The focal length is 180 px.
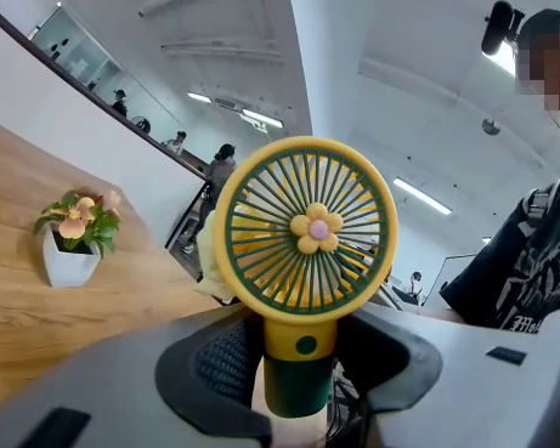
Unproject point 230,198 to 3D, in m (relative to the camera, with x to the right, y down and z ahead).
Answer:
(-0.022, -0.011, 0.080)

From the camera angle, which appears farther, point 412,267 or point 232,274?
point 412,267

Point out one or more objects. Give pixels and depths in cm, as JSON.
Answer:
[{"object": "flower hub", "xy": [305, 228], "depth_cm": 8.2}]

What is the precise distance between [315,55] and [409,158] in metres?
2.529

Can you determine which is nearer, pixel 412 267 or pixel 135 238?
pixel 135 238

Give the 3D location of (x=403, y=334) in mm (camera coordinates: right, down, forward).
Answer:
(49, 46, 59)

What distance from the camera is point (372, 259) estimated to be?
0.080 metres

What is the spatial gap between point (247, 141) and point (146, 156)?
4676mm

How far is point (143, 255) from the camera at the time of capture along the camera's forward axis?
0.404 metres

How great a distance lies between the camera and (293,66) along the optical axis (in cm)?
125.9

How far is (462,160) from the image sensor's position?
77.41 inches

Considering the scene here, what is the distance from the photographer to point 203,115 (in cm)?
463.4

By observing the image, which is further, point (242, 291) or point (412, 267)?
point (412, 267)

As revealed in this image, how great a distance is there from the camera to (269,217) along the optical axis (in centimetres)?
8.3

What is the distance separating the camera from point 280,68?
2.572 metres

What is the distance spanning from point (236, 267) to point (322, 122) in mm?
2485

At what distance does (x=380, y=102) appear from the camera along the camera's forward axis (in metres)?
2.193

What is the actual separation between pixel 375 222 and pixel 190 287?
468 mm
